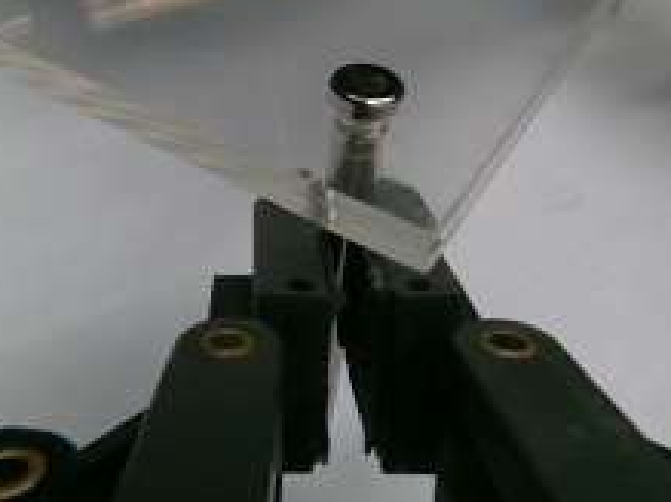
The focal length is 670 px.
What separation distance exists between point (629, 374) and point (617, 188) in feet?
0.242

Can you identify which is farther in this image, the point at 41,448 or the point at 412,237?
the point at 412,237

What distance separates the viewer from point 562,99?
0.814 feet

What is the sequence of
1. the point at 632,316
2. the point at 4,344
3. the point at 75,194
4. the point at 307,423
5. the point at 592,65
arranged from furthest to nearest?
the point at 592,65, the point at 632,316, the point at 75,194, the point at 4,344, the point at 307,423

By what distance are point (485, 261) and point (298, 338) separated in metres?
0.115

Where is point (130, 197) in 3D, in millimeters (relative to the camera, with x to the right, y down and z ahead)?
(-50, -13, 159)

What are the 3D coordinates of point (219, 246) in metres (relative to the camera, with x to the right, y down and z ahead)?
(-0.028, -0.001, 0.159)

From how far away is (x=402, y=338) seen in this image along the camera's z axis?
0.079m

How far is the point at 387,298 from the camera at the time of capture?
0.079m

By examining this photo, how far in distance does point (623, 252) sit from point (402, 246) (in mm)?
145

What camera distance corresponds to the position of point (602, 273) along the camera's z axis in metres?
0.196

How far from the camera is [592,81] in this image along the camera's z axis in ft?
0.864

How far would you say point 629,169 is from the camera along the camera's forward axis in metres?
0.234

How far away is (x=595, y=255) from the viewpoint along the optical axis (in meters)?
0.200

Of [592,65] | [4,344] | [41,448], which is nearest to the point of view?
[41,448]

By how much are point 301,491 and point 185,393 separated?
0.246ft

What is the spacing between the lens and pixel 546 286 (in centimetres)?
18.6

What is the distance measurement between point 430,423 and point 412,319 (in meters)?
0.014

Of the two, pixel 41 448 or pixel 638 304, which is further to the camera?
pixel 638 304

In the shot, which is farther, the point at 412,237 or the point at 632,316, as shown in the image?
the point at 632,316

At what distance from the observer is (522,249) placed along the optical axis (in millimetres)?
191

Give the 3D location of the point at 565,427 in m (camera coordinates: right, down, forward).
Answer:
(0.020, 0.016, 0.061)
